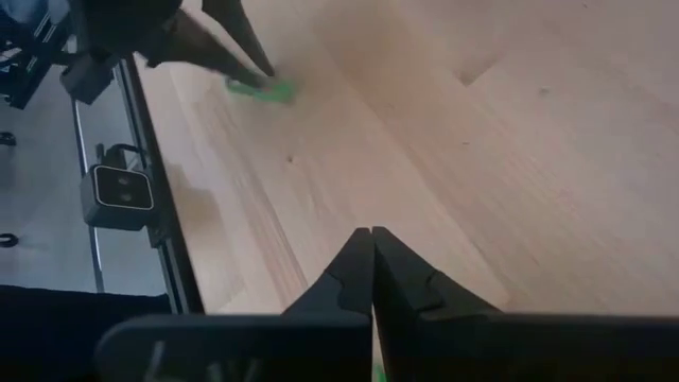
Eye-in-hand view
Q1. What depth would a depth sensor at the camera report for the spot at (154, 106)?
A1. 0.359 metres

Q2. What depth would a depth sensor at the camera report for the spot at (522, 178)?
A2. 0.158 metres

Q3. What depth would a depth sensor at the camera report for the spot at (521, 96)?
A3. 0.166 metres

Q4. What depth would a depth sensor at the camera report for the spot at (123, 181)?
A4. 0.289 metres

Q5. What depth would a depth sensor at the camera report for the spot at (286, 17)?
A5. 0.273 metres

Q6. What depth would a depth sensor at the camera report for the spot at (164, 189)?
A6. 0.313 metres

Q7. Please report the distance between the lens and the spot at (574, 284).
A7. 0.139 metres

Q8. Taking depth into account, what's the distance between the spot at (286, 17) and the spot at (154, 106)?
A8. 0.181 metres

